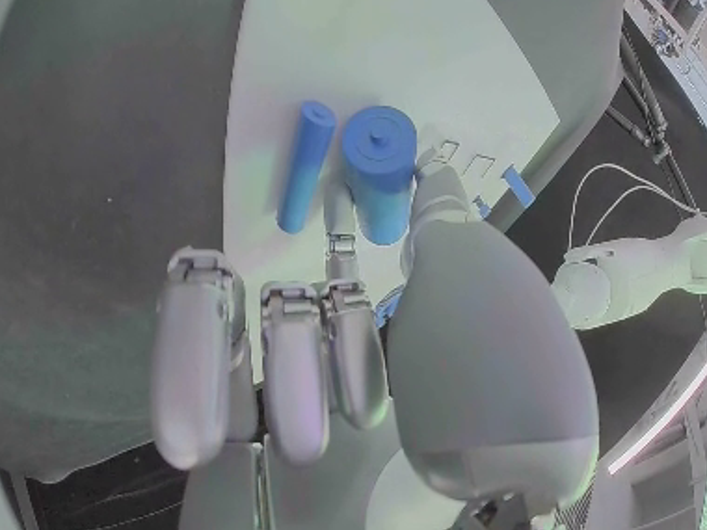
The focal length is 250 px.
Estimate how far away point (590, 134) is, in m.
0.554
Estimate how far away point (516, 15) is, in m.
0.111
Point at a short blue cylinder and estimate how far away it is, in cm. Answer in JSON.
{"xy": [317, 125], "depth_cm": 8.5}
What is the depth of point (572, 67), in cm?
20.3
